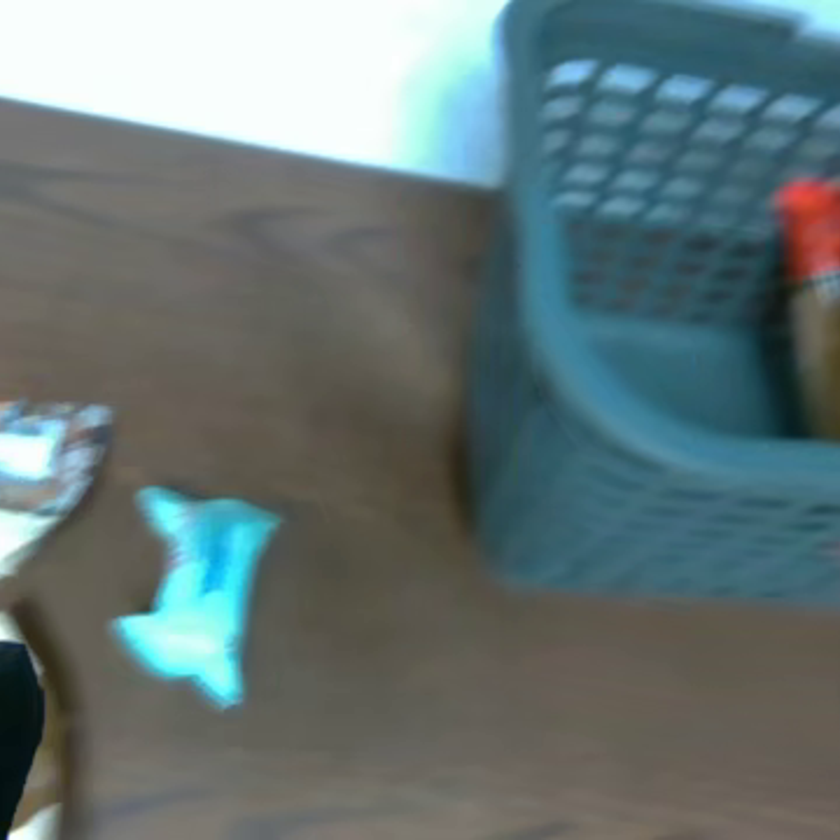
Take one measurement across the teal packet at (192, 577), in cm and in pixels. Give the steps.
Real size ≈ 10.9 cm
Edge pixels: (171, 680), (209, 500)
Apparent size = √((209 − 171)² + (680 − 500)²) = 184 px
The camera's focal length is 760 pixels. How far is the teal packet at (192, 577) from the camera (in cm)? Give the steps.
Depth = focal length × real size / apparent size = 760 × 10.9 / 184 = 45.0 cm
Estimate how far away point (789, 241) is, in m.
0.530
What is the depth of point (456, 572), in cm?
52.0
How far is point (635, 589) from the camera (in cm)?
51.9
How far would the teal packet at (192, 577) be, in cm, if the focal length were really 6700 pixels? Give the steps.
Depth = focal length × real size / apparent size = 6700 × 10.9 / 184 = 396.9 cm
